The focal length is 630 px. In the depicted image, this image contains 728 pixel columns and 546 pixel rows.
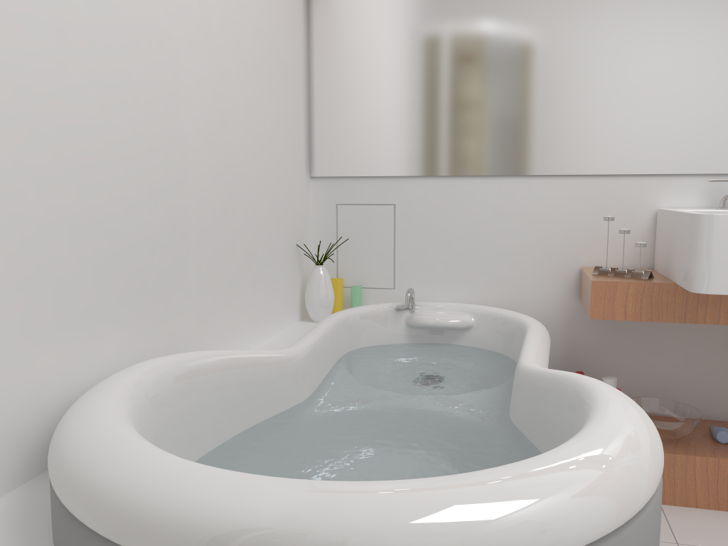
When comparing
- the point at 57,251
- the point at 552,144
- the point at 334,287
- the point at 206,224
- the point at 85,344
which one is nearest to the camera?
the point at 57,251

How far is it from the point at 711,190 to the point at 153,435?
1.97 meters

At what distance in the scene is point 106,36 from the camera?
4.14 feet

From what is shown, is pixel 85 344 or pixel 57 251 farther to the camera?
pixel 85 344

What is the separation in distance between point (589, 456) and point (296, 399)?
959mm

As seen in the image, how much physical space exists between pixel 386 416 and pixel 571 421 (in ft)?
1.70

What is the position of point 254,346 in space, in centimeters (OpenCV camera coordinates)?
(-35, 24, 202)

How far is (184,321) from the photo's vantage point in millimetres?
1587

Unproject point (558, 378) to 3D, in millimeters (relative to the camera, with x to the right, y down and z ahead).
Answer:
(398, 216, 1290)

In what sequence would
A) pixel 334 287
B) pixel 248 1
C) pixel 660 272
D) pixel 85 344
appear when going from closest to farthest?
pixel 85 344 → pixel 248 1 → pixel 660 272 → pixel 334 287

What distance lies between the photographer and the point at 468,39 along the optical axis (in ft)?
7.52

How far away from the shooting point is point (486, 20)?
2269 millimetres

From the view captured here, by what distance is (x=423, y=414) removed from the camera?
157 cm

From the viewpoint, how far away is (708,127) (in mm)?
2142

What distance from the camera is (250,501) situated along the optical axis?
694 millimetres

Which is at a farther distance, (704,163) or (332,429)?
(704,163)

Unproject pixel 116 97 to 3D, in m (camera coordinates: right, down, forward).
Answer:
(-0.51, -0.36, 1.30)

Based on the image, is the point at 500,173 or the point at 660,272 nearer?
the point at 660,272

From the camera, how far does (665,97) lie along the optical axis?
216cm

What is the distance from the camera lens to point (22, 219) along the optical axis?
1061 mm

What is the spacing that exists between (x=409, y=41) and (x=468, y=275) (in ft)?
2.96

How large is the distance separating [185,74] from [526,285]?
4.69 ft

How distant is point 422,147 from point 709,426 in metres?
1.42
